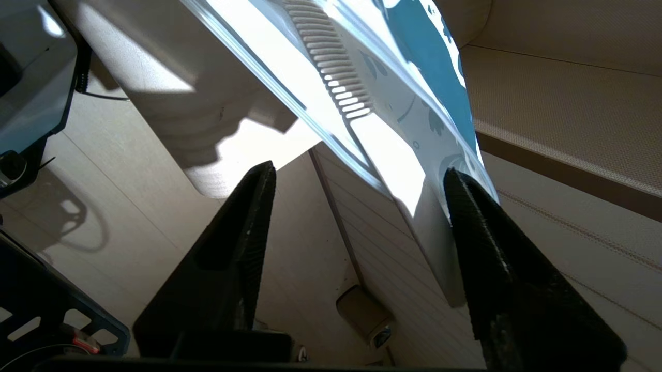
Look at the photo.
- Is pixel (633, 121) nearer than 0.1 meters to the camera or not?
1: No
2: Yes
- 1
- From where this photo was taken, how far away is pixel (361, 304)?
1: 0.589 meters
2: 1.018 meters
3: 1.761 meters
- 3
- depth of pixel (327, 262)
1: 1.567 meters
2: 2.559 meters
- 1
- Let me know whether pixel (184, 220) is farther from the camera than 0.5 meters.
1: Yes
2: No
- 1
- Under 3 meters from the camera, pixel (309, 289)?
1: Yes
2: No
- 1
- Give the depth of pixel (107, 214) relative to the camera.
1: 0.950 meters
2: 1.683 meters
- 1
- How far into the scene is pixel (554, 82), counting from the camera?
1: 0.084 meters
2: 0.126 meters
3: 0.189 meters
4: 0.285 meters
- 4
